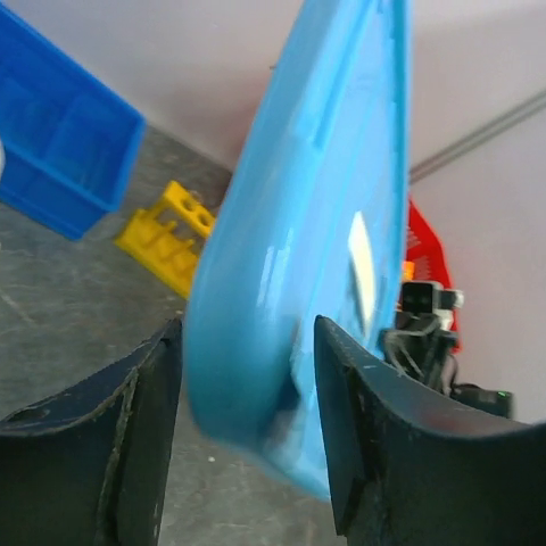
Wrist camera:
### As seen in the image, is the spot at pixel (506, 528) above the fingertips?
No.

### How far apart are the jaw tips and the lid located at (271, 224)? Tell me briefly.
Distance from the claw tips to the lid located at (271, 224) is estimated at 0.039 metres.

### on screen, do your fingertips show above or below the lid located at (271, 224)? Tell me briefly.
The fingertips appear below the lid located at (271, 224) in the image.

